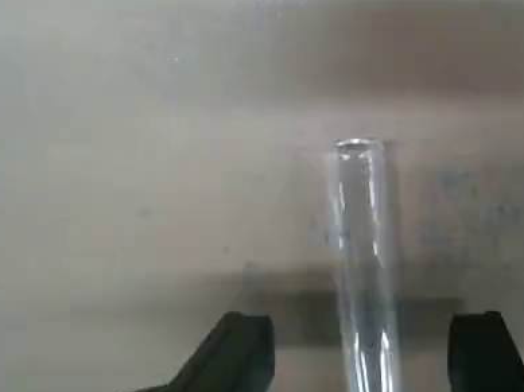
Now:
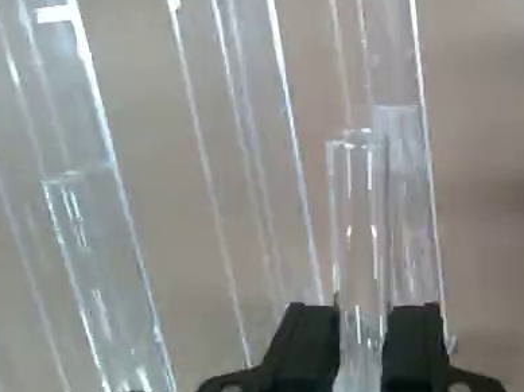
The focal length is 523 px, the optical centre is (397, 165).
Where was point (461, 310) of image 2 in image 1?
out of view
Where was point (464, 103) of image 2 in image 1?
out of view
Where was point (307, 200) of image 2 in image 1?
out of view
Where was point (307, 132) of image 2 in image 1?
out of view
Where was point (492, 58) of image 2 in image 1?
out of view
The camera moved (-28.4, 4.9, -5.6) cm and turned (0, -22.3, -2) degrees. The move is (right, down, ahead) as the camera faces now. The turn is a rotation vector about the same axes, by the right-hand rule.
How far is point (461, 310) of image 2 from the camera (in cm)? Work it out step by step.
In image 1: out of view, so can't triangulate
Depth by eye: about 39.4 cm
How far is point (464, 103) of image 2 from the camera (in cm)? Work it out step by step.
In image 1: out of view, so can't triangulate
Depth by eye: about 34.7 cm
